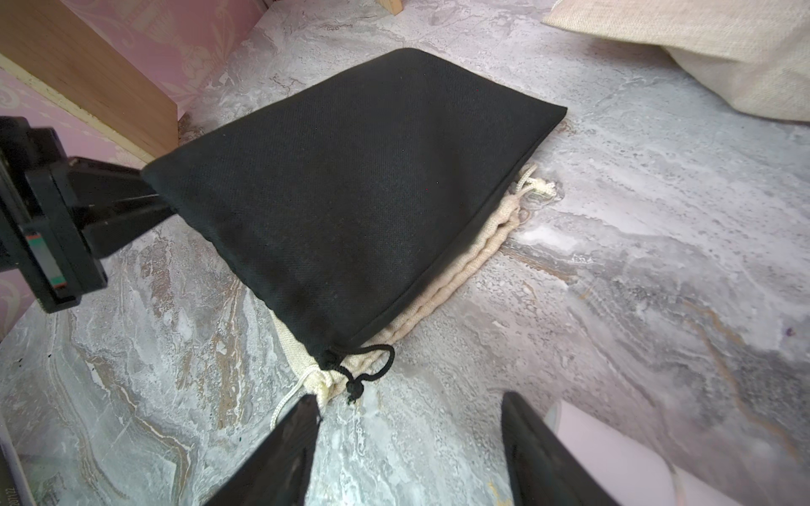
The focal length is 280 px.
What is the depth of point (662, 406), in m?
0.148
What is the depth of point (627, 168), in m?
0.204
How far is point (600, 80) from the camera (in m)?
0.241
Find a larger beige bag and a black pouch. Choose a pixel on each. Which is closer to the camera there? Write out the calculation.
Larger beige bag: at (738, 43), depth ~ 15.7 cm
Black pouch: at (338, 194), depth ~ 18.4 cm
Compare the depths: 15.7 < 18.4
Closer: larger beige bag
